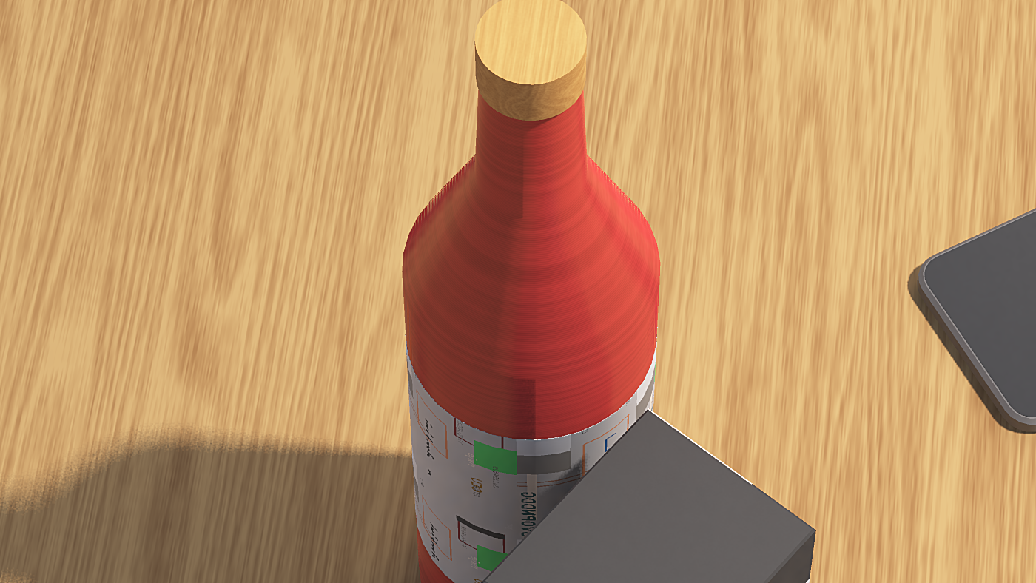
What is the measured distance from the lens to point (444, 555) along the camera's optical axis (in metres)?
1.206

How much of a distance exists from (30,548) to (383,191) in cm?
18.5

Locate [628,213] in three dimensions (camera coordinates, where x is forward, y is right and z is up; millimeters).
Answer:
(1091, 32, 23)

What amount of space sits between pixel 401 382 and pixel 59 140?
161 mm

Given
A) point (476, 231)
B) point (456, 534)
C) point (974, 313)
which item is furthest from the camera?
point (974, 313)

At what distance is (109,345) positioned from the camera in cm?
131.0

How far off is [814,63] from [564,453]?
29.4 centimetres

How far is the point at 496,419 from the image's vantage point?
111.0cm

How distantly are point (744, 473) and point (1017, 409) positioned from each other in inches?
3.78

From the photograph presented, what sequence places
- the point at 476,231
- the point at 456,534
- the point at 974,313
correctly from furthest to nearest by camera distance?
the point at 974,313 → the point at 456,534 → the point at 476,231

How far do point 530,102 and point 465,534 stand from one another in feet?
0.706

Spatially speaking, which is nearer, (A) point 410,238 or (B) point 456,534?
(A) point 410,238

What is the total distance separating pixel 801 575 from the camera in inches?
43.43

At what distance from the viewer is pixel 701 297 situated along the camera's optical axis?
1320mm

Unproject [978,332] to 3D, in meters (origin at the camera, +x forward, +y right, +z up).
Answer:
(1.302, 0.159, -0.014)

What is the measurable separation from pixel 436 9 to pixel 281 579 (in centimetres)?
24.1

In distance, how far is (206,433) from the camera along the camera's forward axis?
50.85 inches

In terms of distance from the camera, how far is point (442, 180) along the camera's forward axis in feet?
4.416

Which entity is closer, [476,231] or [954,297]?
[476,231]

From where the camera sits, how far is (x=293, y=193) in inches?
52.89

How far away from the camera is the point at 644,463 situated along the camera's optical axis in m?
1.098

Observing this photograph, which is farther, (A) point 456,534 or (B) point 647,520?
(A) point 456,534

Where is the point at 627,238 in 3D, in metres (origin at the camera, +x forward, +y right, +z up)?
(1.085, 0.032, 0.015)
